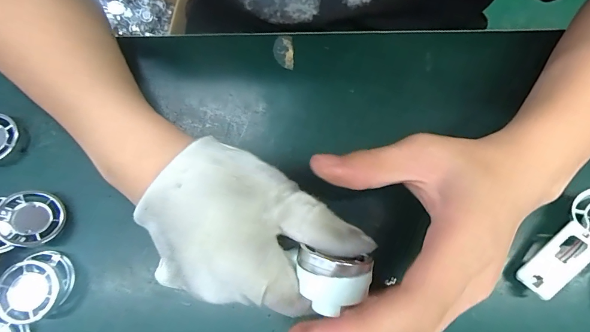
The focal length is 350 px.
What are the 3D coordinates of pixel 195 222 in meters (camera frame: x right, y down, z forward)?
(-0.049, 0.027, 0.170)

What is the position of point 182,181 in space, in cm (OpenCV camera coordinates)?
(-5.8, 0.8, 17.9)

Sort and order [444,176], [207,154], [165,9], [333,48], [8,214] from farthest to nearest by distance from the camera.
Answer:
[165,9], [333,48], [8,214], [207,154], [444,176]

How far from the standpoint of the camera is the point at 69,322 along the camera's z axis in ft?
0.779

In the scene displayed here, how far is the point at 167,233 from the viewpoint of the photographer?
0.588 ft

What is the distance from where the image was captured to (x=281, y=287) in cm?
17.0

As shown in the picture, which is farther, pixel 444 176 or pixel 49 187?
pixel 49 187

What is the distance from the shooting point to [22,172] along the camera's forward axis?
0.260 metres

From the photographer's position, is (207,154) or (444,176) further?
(207,154)

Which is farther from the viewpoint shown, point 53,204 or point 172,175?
point 53,204

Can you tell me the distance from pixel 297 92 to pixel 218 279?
168 millimetres

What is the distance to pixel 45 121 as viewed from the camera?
0.276 meters

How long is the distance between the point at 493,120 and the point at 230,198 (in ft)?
0.714

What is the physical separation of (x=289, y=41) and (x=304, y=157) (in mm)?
102

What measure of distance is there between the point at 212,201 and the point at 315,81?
0.509 feet

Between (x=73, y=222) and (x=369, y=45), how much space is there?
0.872 feet

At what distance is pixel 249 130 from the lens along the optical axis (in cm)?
27.5

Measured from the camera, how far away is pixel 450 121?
0.270 metres

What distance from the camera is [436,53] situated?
0.293 meters

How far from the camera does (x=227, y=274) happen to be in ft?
0.533

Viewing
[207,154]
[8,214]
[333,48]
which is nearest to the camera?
[207,154]

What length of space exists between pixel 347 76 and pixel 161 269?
20.0 cm

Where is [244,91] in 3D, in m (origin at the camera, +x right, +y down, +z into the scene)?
(-0.041, -0.060, 0.284)
